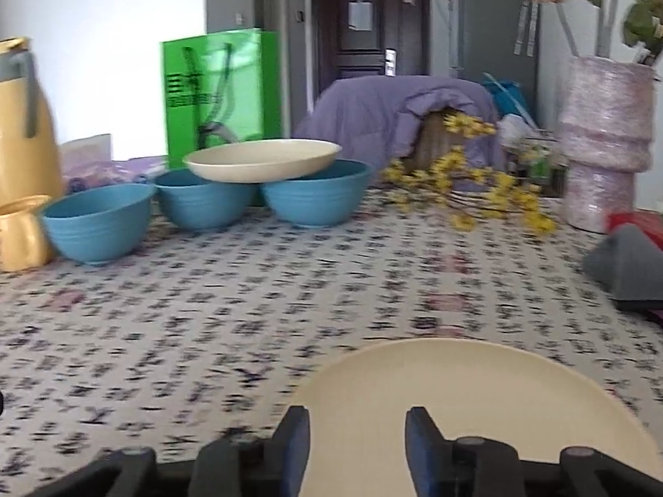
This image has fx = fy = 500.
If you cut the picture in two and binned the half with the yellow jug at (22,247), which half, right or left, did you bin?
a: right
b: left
b
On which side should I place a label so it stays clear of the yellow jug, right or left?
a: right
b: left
a
